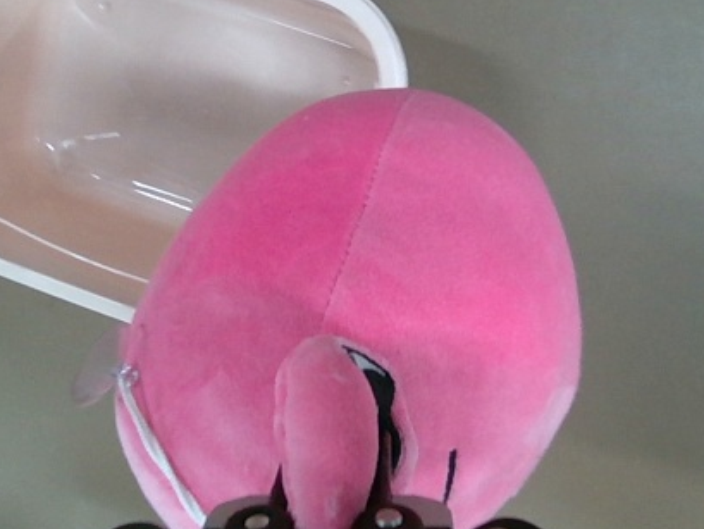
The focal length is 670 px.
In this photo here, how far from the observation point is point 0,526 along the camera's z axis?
70.8cm

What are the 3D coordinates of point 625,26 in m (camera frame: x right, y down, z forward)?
(0.195, -0.169, 0.455)

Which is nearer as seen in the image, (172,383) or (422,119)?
(172,383)

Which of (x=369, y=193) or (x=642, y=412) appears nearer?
(x=369, y=193)

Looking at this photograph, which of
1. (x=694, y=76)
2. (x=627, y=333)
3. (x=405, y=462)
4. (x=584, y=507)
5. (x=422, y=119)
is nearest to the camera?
(x=405, y=462)

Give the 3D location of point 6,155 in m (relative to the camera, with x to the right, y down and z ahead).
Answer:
(-0.275, -0.087, 0.536)

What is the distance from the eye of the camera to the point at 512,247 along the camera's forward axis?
202 mm

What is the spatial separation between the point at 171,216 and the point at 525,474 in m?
0.425

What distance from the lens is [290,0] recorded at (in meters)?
0.483

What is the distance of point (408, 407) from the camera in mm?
166

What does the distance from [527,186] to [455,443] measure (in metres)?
0.087

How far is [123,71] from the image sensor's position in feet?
1.770

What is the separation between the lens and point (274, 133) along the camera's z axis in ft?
0.714

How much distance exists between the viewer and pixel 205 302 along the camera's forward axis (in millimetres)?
187

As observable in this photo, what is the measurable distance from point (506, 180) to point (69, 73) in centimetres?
45.7

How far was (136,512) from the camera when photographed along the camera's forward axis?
26.16 inches

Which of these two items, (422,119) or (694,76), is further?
(694,76)

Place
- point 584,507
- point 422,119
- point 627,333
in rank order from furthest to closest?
point 584,507 > point 627,333 > point 422,119

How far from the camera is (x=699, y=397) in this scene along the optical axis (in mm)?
522

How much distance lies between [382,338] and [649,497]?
1.593 feet

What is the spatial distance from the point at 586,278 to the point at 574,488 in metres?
0.186

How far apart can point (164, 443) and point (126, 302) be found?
28.2cm

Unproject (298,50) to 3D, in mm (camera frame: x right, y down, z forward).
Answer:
(-41, -164, 505)
